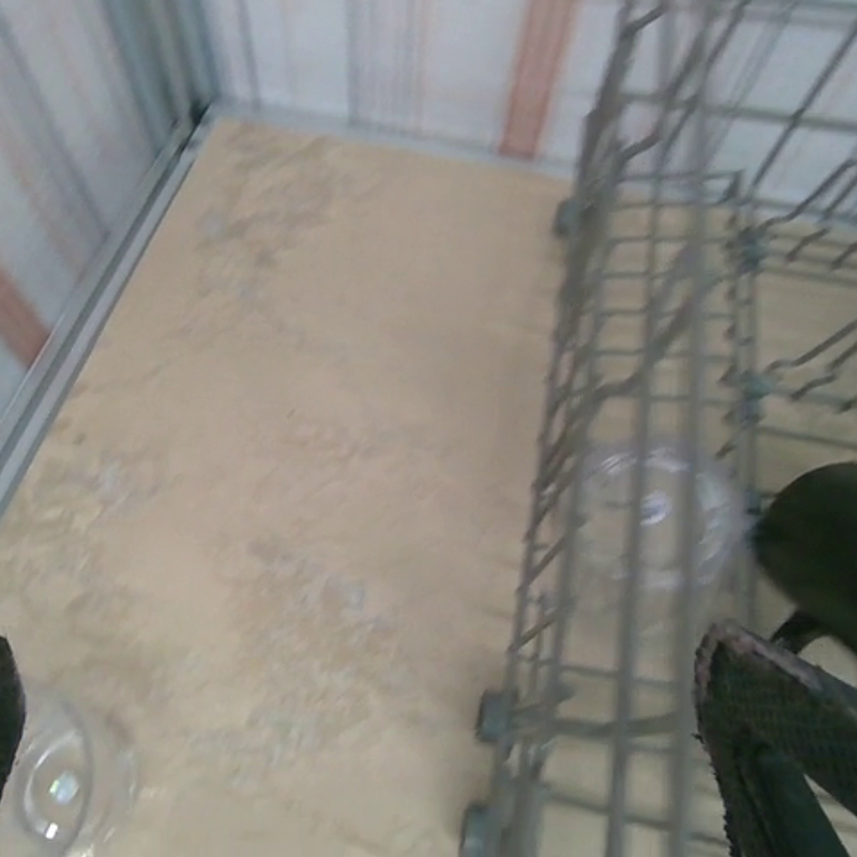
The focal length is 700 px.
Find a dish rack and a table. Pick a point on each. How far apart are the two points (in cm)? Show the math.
Dish rack: at (619, 358), depth: about 45.6 cm
Table: at (280, 449), depth: about 43.7 cm
Difference in the image plane: about 22.9 cm
Depth difference = 45.6 - 43.7 = 1.9 cm
Distance = sqrt(difference in the image plane^2 + depth difference^2) = sqrt(22.9^2 + 1.9^2) = 23.0 cm
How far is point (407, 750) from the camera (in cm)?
35.6
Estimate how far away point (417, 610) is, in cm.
38.9
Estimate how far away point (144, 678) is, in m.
0.378
